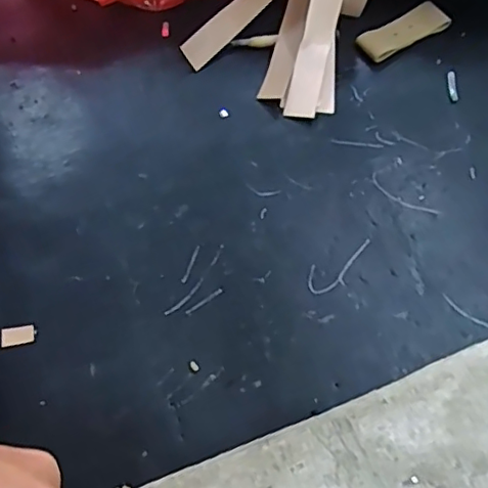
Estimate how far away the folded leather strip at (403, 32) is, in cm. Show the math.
Endpoints: (363, 52), (442, 11)
True size ~ 5.7 cm
Size in the image = sqrt((442 - 363)**2 + (52 - 11)**2) = 89 px
Focal length ~ 610 px
Depth = focal length * true size / size in the image = 610 * 5.7 / 89 = 39.1 cm
